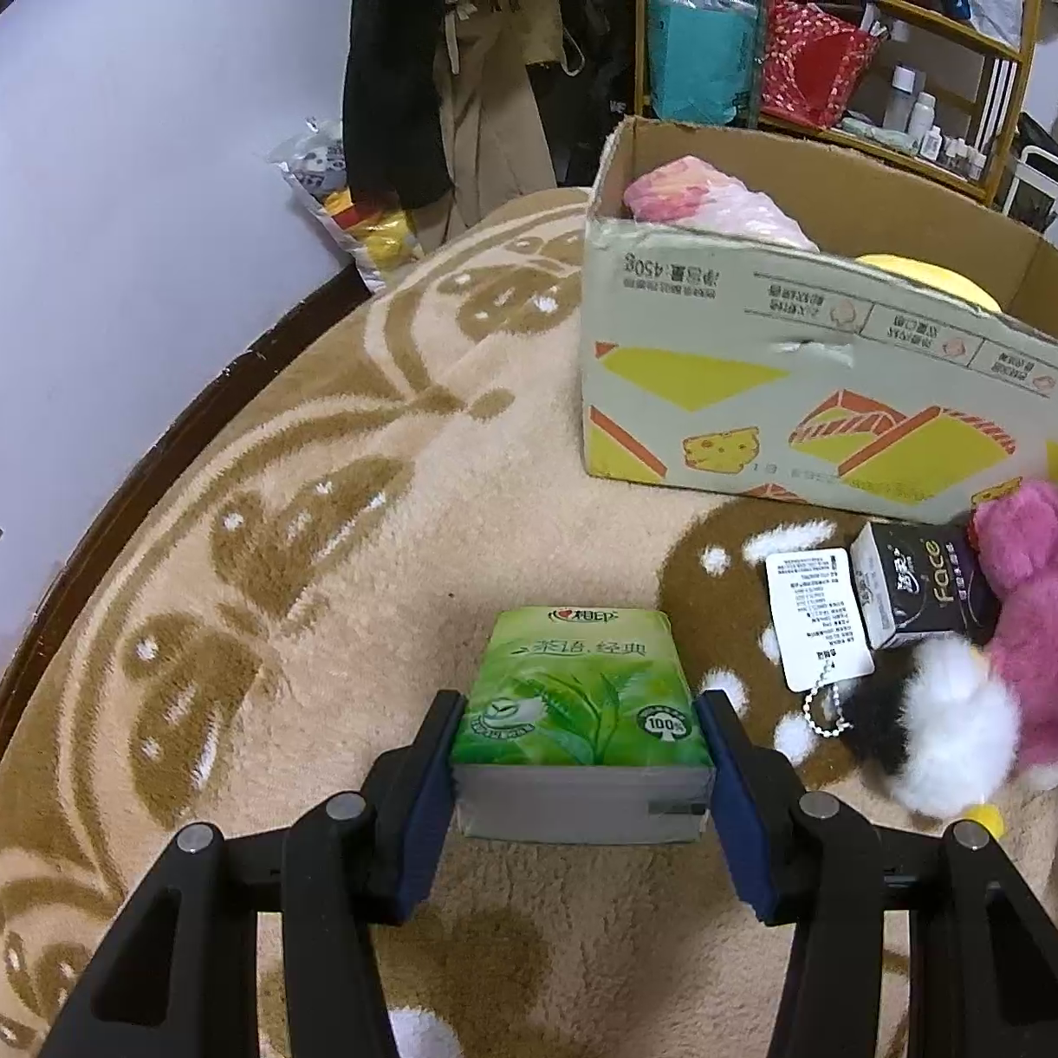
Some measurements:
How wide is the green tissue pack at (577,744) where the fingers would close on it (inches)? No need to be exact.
About 2in.
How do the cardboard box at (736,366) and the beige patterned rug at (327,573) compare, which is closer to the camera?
The cardboard box sits closer.
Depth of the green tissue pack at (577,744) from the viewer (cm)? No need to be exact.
Looks like 10cm.
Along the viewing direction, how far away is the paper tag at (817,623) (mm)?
I'd estimate 184mm.
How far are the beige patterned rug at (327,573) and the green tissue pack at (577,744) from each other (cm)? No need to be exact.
About 14cm apart.
